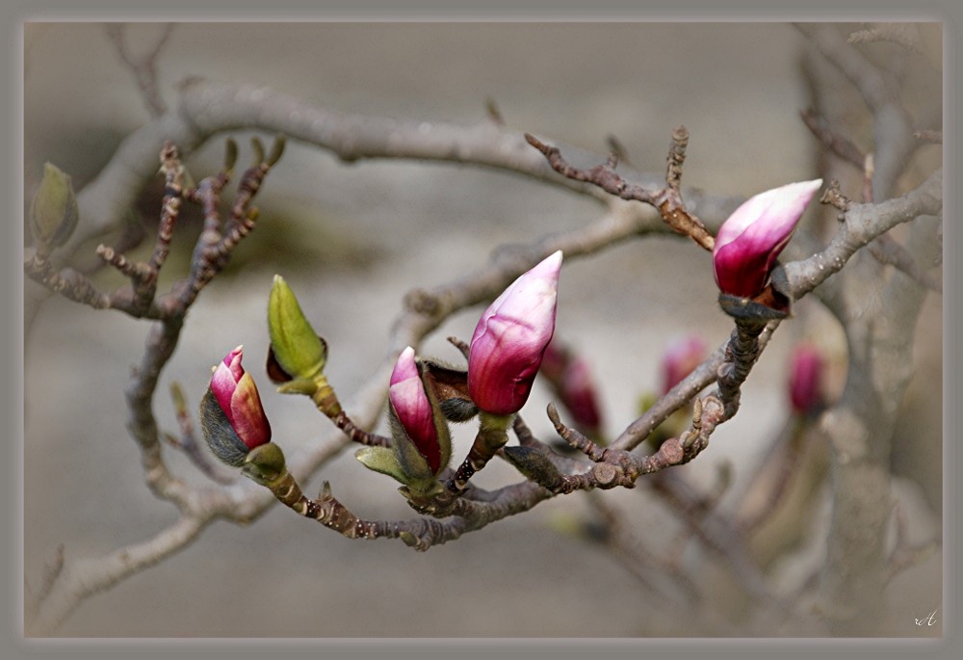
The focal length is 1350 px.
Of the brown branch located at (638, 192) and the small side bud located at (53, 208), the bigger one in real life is the brown branch.
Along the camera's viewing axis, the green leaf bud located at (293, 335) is 0.466 m out.
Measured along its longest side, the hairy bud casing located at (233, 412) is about 0.038 m.
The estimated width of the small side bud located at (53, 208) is 0.019 m.
